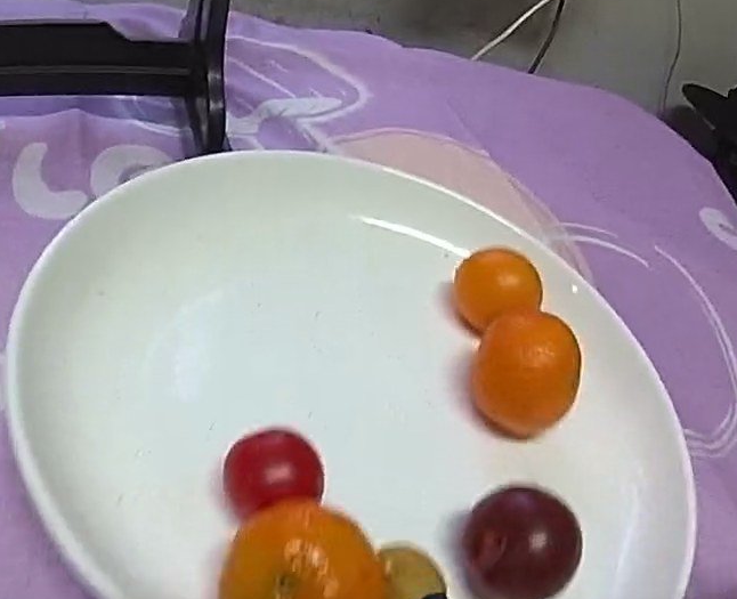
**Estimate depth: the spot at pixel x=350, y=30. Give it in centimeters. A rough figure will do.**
~103cm.

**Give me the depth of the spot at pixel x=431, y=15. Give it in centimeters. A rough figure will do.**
~105cm.

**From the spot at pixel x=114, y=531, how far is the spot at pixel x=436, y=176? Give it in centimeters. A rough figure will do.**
~26cm.

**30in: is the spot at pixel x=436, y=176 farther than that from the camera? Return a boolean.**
False

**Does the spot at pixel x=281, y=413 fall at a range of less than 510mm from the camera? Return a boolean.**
True

